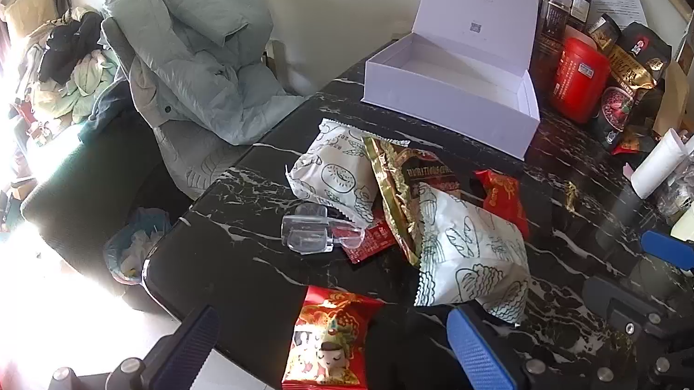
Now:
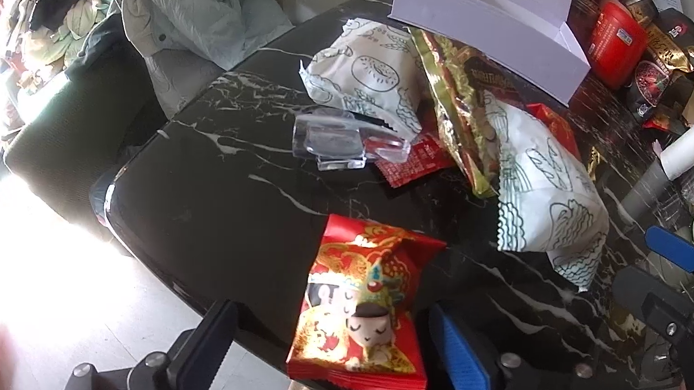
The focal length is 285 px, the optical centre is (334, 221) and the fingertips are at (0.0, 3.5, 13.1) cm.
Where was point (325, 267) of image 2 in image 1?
[304, 321]
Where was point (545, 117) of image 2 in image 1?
[489, 183]
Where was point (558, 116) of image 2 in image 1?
[504, 178]
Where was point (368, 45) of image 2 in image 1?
[334, 153]
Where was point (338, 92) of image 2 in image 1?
[313, 193]
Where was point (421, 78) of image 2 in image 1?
[374, 176]
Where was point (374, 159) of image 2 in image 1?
[340, 244]
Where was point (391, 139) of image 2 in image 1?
[352, 227]
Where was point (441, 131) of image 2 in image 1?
[387, 219]
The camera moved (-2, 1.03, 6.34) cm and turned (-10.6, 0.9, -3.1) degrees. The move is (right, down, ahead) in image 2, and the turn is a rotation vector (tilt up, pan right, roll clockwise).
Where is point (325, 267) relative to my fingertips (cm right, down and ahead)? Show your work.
Same point in image 1: (304, 321)
Lens distortion: too large to triangulate
Depth by eye ≈ 11.0 cm
Right of the camera = (x - centre x) · depth / focal length = (325 - 334) · 11.0 / 285 = -0.3 cm
Down from the camera = (y - centre y) · depth / focal length = (267 - 221) · 11.0 / 285 = 1.8 cm
Offset = (right, down, depth) - fingertips = (-0.3, 1.8, 11.0) - (0.0, 3.5, 13.1) = (-0.3, -1.7, -2.1) cm
Between the fingers? no
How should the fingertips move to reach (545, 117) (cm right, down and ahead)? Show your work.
Same point in image 1: (489, 183)
Lens distortion: too large to triangulate
Depth by eye ≈ 16.5 cm
Right of the camera ≈ 16.5 cm
Down from the camera ≈ -8.1 cm
Offset = (right, down, depth) - fingertips = (16.5, -8.1, 16.5) - (0.0, 3.5, 13.1) = (16.5, -11.6, 3.4) cm
Between the fingers? no
